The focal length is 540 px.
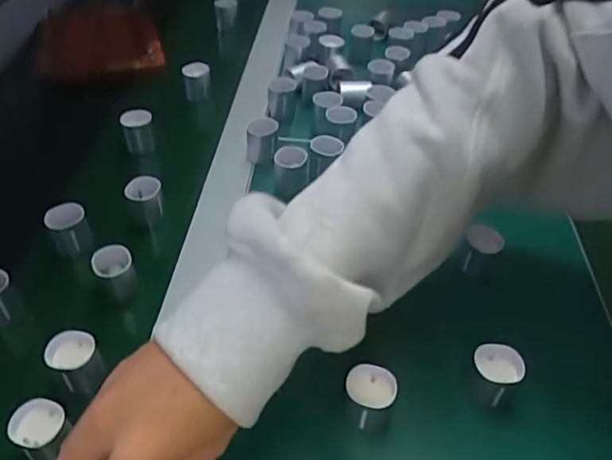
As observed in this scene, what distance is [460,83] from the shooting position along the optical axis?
29.0cm

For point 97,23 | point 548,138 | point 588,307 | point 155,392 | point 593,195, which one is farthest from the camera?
point 97,23

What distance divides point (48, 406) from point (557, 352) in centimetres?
34.7

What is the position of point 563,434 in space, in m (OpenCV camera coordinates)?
(0.166, 0.132, 0.351)

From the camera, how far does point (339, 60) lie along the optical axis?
25.24 inches

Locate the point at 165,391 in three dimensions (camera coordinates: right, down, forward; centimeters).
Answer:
(-6.4, 7.3, 24.8)

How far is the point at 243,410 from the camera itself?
0.258 meters

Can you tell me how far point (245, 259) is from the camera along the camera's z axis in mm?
266

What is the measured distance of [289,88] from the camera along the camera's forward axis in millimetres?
572

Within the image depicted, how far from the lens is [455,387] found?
14.25 inches

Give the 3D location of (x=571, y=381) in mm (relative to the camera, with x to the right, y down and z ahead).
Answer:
(187, 107, 383)

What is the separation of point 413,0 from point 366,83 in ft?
1.726

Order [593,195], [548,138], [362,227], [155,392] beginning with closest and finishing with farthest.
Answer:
[155,392]
[362,227]
[548,138]
[593,195]

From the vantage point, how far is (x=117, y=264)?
0.423 meters

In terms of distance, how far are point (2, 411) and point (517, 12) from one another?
0.734m

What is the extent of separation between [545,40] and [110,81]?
21.41 inches

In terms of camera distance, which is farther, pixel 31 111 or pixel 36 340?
pixel 31 111

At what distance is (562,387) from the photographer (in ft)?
1.239

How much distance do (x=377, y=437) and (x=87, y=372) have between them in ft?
0.641

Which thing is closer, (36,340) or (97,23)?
(36,340)

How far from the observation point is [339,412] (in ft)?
1.121

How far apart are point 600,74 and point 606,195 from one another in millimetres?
104

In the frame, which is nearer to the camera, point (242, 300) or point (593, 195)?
point (242, 300)
